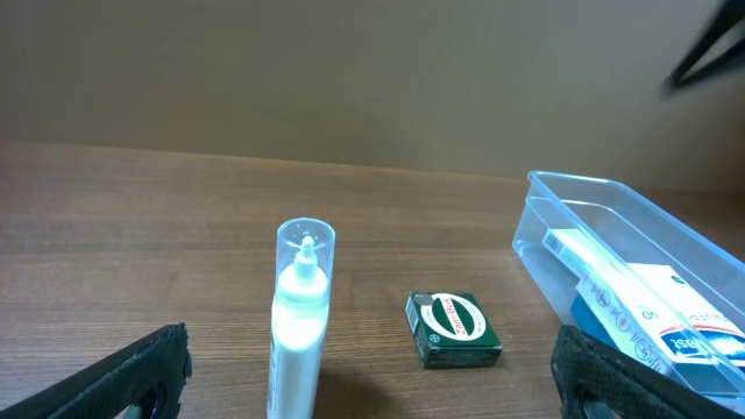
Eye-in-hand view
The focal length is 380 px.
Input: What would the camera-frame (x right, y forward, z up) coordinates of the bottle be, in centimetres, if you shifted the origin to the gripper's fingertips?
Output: -3.2, 8.6, -3.1
